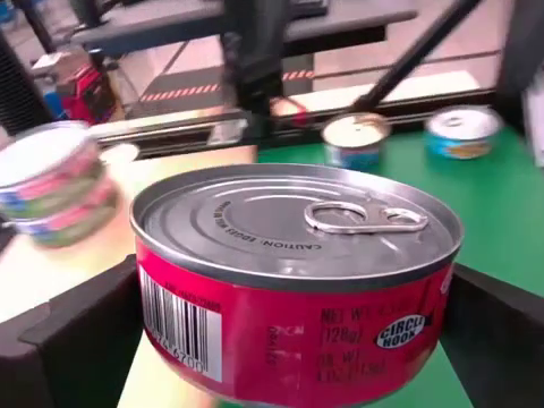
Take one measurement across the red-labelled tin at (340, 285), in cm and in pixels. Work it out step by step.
Physical size ≈ 6.7 cm
Edges: (141, 285), (449, 285)
Apparent size = 449 - 141 = 308 px
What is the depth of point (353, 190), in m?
0.115
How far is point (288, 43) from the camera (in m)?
0.814
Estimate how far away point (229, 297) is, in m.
0.068
